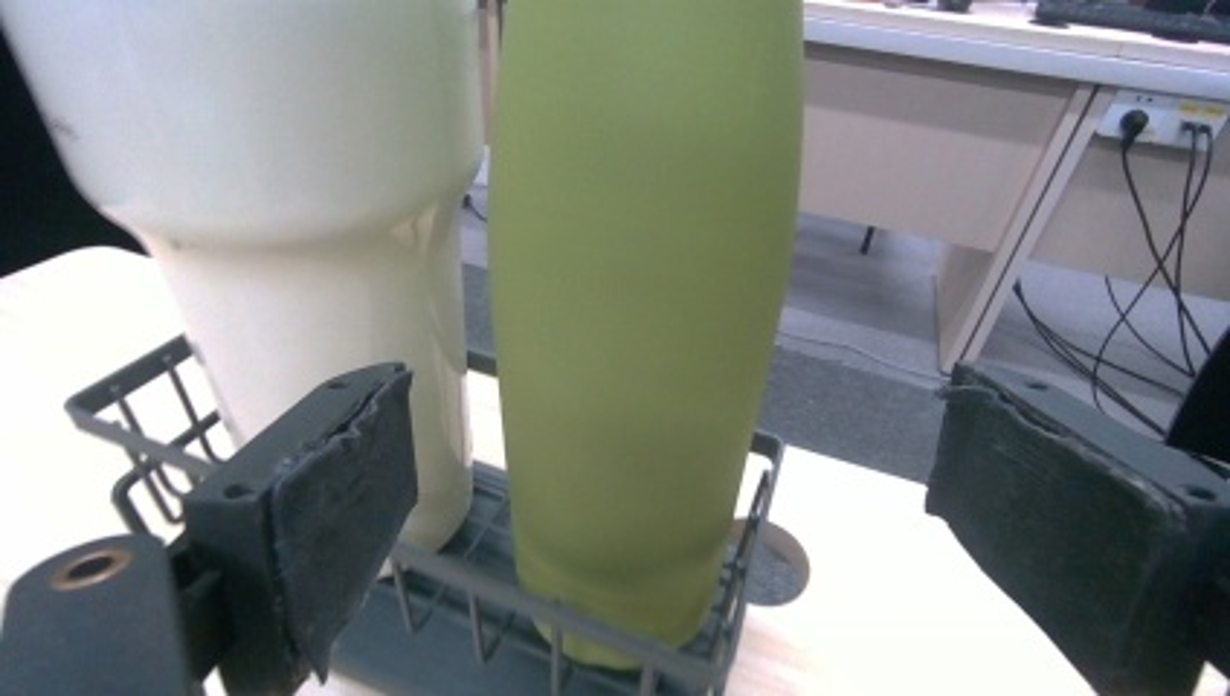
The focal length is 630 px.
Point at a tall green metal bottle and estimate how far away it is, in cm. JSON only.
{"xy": [639, 317], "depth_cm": 12.3}
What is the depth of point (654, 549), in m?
0.163
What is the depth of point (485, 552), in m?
0.251
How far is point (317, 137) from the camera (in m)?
0.130
